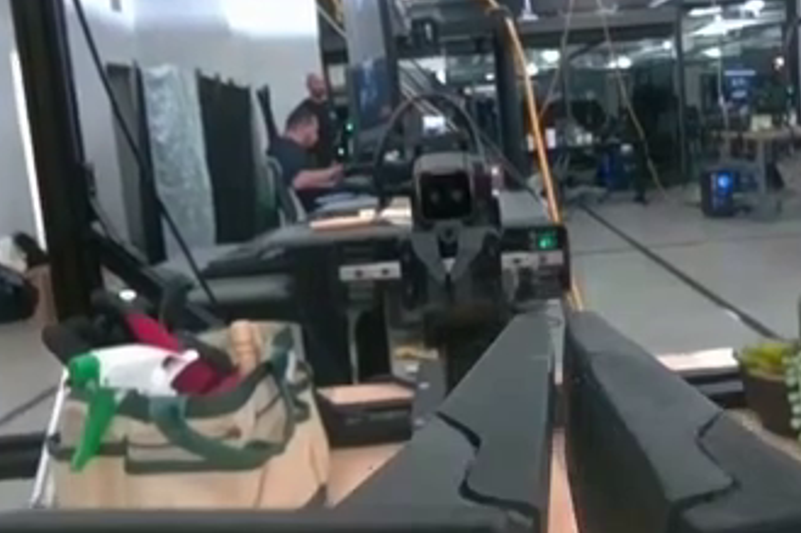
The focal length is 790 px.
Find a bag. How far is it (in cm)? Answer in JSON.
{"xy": [227, 449], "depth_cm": 52.6}
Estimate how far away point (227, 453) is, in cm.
52.6
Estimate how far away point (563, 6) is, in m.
6.450
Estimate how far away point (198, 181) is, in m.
5.447
